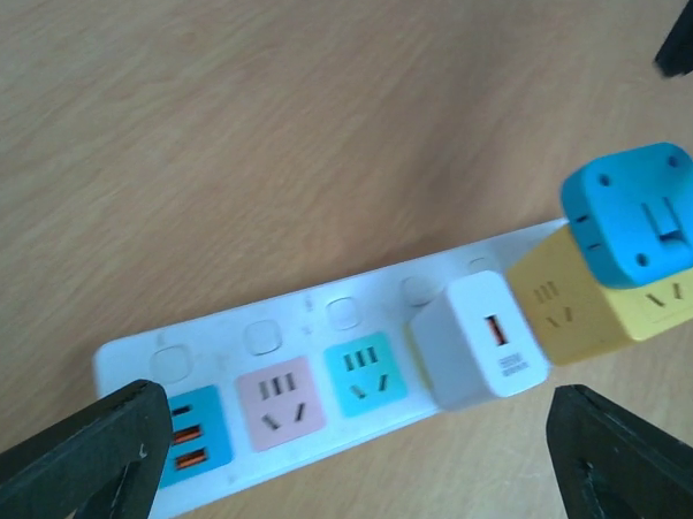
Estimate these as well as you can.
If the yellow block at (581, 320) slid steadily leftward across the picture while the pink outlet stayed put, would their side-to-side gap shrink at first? yes
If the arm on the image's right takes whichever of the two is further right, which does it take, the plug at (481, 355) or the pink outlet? the plug
